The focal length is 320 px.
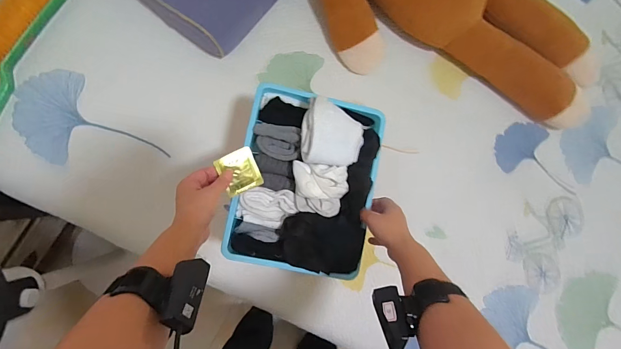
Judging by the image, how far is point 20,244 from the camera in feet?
2.583

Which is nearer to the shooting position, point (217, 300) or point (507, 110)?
point (507, 110)

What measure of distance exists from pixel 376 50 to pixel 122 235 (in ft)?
2.309

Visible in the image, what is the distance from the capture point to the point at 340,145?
53.5 centimetres

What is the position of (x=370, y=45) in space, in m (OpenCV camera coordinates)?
(0.143, -0.307, 0.760)

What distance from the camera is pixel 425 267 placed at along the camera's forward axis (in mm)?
435

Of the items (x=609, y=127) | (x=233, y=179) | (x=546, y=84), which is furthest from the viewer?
(x=609, y=127)

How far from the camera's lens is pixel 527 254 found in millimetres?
797

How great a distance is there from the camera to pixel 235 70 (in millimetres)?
750

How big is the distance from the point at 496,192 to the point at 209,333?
100.3 centimetres

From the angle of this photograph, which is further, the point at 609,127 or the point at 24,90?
the point at 609,127

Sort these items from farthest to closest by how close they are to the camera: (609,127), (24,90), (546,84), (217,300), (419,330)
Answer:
(217,300) → (609,127) → (546,84) → (24,90) → (419,330)

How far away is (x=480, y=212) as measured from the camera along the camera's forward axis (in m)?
0.790

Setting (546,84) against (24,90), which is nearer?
(24,90)

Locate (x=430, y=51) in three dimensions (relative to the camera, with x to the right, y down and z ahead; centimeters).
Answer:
(29.1, -29.7, 77.5)

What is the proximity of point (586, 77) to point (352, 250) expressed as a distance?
31.53 inches

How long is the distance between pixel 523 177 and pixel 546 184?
0.210ft

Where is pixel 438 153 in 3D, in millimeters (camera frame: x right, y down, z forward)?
(318, -53, 797)

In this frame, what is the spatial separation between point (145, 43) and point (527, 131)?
0.939 meters

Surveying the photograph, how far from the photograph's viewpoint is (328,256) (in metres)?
0.543

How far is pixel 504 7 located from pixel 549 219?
1.784ft

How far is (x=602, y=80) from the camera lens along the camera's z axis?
0.861 metres

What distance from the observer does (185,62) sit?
28.51 inches
